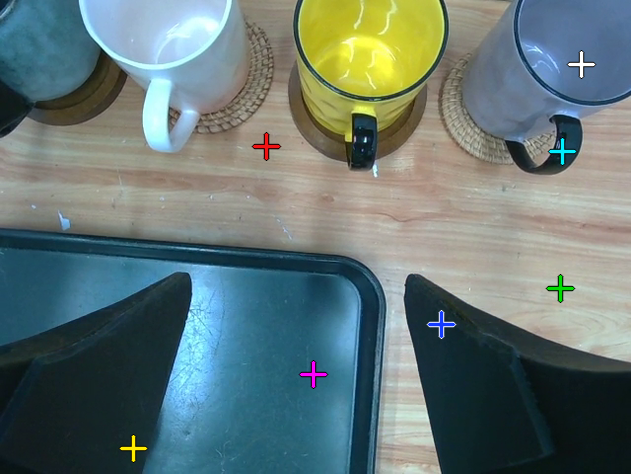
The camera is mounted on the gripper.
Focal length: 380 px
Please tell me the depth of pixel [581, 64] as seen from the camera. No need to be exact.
11 inches
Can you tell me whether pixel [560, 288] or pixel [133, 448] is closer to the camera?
Pixel [133, 448]
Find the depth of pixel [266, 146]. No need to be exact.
12 inches
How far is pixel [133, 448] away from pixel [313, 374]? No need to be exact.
8 inches
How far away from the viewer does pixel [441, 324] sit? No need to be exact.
4 inches
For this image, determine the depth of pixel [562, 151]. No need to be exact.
9 inches
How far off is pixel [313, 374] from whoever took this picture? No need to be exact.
12 inches
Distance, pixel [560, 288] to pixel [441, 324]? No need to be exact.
10 inches
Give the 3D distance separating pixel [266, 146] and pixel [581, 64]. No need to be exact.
9 inches
